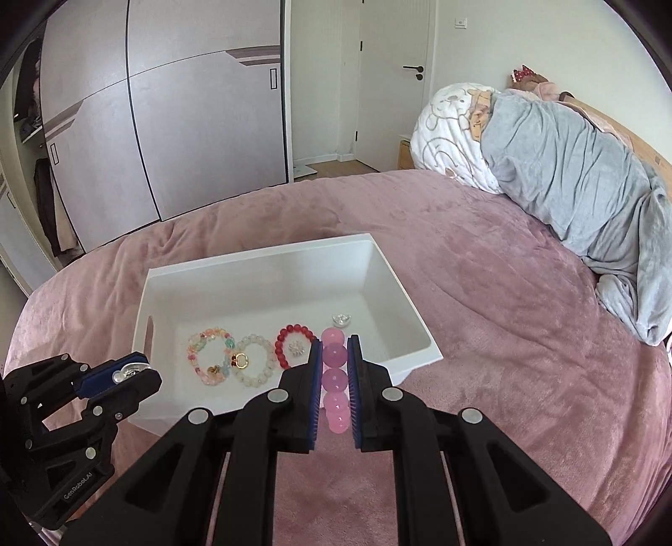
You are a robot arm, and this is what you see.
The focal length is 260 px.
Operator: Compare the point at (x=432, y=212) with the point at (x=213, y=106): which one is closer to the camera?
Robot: point at (x=432, y=212)
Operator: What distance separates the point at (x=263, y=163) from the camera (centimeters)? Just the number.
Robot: 153.1
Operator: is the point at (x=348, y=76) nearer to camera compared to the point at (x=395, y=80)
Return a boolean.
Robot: false
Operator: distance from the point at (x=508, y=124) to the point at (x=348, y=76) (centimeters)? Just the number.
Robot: 191.6
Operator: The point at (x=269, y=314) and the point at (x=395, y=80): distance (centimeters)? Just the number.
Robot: 205.7
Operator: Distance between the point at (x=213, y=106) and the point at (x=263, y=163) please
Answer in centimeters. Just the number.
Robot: 52.7
